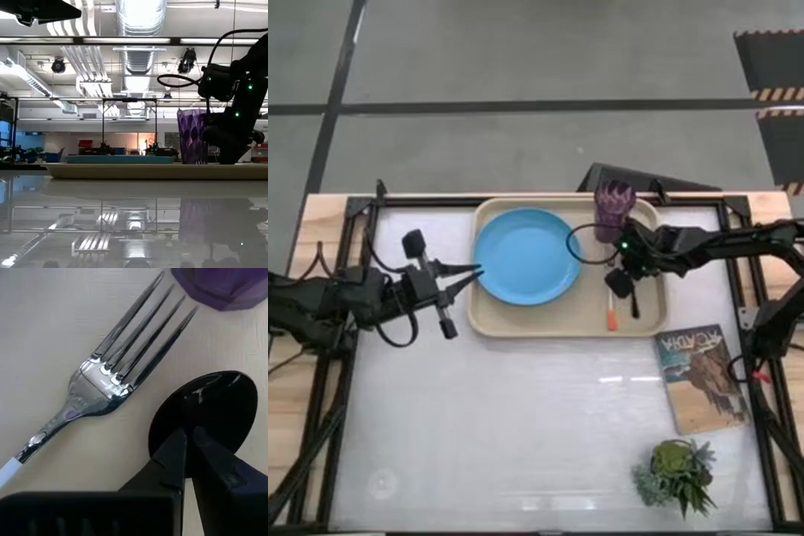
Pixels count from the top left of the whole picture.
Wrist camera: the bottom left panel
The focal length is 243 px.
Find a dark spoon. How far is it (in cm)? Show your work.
Location: (211, 409)
Edges: (155, 414), (256, 411)
Size in the image = √((256 − 155)² + (414 − 411)²) = 101 px
Physical size ≈ 4.7 cm
Depth = focal length × physical size / size in the image = 243 × 4.7 / 101 = 11.3 cm
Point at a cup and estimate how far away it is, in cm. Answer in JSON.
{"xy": [231, 286], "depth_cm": 10.0}
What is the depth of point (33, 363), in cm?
10.7
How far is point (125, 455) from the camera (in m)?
0.11
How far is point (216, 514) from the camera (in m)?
0.07
